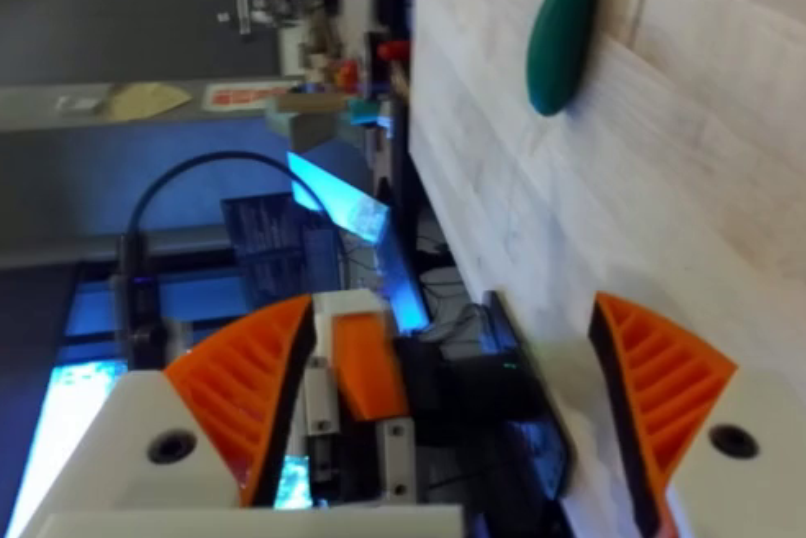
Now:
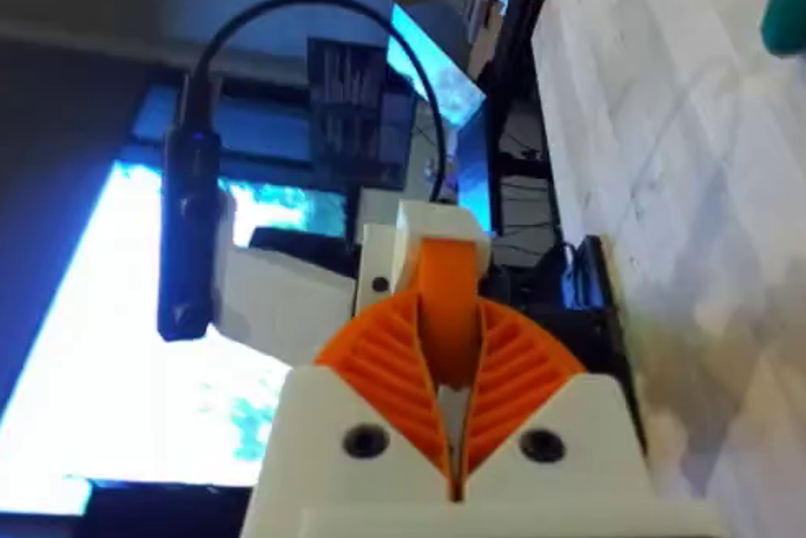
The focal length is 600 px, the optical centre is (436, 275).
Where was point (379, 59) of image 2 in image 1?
[291, 202]
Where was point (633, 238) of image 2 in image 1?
[516, 281]
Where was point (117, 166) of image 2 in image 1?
[57, 373]
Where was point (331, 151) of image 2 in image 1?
[266, 296]
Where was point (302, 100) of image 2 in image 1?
[229, 259]
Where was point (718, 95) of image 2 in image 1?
[532, 155]
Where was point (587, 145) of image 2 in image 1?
[468, 221]
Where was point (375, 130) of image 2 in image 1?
[303, 266]
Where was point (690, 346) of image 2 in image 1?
[573, 348]
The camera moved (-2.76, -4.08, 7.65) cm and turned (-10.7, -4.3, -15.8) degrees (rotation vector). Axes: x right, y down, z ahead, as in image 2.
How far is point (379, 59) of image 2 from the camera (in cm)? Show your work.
In image 1: (291, 202)
Lens distortion: small
With the camera's turn undone = (291, 202) rotated by (10.7, 4.3, 15.8) degrees = (374, 55)
Parallax in x = 374 - 379 = -5 px, too small to triangulate
Estimated depth ≈ 208.2 cm
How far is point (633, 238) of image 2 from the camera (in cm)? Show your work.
In image 1: (516, 281)
Lens distortion: small
With the camera's turn undone = (516, 281) rotated by (10.7, 4.3, 15.8) degrees = (574, 197)
Parallax in x = 574 - 633 = -59 px
Pixels from centre = 574 - 436 = 138 px
Depth = (focal length · move right - pixels from centre · move ahead) / parallax = (600 · (-2.76) - 138 · 7.65) / (-59) = (-1656 - 1055.7) / (-59) = -2711.7 / (-59) = 46.0 cm
